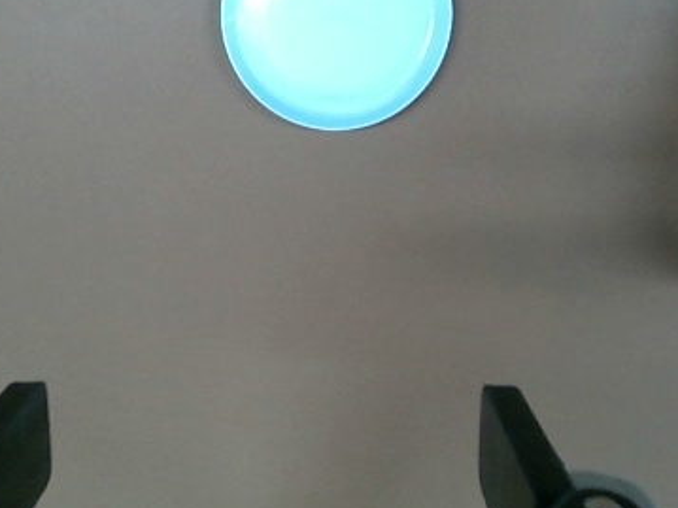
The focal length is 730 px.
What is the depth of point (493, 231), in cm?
62.3
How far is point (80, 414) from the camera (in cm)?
66.9
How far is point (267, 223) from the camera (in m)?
0.63
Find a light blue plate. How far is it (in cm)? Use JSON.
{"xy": [335, 0], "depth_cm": 59.8}
